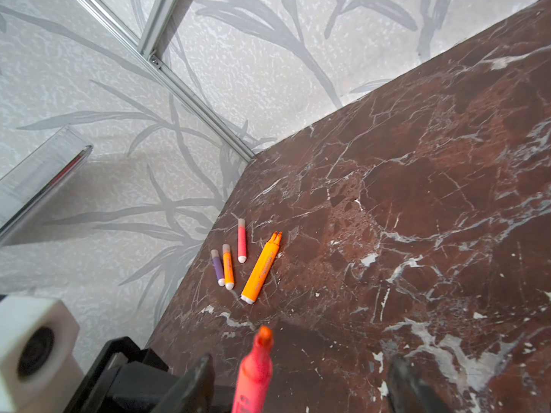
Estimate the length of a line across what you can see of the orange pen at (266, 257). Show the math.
Actual size ≈ 12.4 cm
Edges: (246, 302), (278, 232)
Apparent size = √((278 - 246)² + (302 - 232)²) = 77 px
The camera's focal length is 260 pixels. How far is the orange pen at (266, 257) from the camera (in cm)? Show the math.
Depth = focal length × actual size / apparent size = 260 × 12.4 / 77 = 41.9 cm
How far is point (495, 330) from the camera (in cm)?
18.8
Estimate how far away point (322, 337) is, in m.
0.284
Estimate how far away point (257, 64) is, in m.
0.625
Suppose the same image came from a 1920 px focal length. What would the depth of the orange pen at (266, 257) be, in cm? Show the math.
Depth = focal length × actual size / apparent size = 1920 × 12.4 / 77 = 309.2 cm
